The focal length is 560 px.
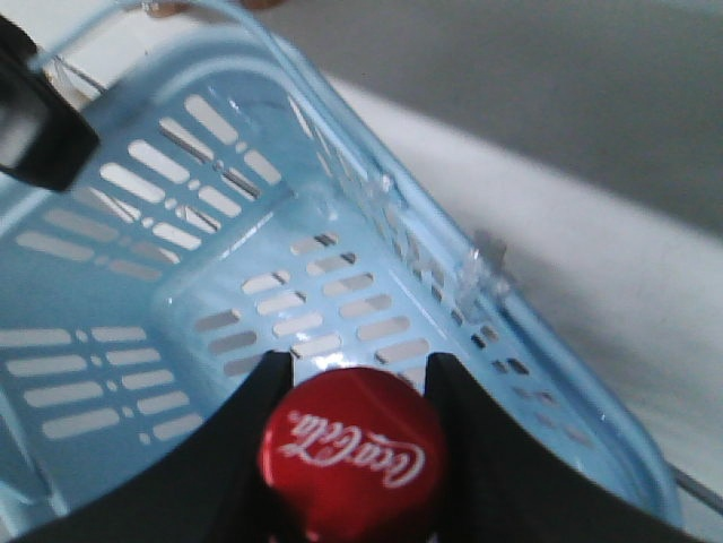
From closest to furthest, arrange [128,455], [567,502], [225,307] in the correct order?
[567,502] < [128,455] < [225,307]

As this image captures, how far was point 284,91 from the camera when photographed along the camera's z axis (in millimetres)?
255

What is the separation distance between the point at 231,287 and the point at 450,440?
1.085ft

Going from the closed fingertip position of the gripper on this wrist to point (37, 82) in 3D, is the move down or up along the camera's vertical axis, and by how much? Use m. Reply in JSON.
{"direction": "up", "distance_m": 0.074}

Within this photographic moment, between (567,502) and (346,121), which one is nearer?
(567,502)

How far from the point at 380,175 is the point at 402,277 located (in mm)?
173

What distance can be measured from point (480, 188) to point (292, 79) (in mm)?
237

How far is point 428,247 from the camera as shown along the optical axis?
20.4 cm

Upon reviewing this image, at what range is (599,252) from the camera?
1.221 feet

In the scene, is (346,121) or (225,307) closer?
(346,121)

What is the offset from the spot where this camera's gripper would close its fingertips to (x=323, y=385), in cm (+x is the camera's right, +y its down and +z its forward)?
(-0.6, -1.0, -3.6)

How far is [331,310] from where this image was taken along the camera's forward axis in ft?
1.24

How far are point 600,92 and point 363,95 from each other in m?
0.21

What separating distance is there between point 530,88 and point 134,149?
337 millimetres

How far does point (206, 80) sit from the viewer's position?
0.27 metres

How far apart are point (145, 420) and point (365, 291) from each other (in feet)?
0.52

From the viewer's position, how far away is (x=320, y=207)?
0.40 metres

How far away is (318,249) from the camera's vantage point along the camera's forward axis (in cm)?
39.5

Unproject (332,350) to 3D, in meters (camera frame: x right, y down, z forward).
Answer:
(-0.019, 0.064, 0.367)

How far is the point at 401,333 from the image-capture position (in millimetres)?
363

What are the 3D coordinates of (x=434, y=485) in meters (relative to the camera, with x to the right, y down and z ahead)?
(0.009, 0.030, 0.072)

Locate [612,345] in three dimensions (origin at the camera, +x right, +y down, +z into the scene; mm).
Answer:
(149, 55, 334)

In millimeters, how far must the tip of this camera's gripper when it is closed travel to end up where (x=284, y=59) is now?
148

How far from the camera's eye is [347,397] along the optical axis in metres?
0.08

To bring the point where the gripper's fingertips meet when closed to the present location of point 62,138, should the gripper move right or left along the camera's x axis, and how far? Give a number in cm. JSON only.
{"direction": "left", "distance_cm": 7.8}

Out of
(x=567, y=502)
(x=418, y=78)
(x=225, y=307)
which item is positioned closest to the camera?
(x=567, y=502)

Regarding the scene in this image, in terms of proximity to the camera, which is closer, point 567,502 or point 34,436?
point 567,502
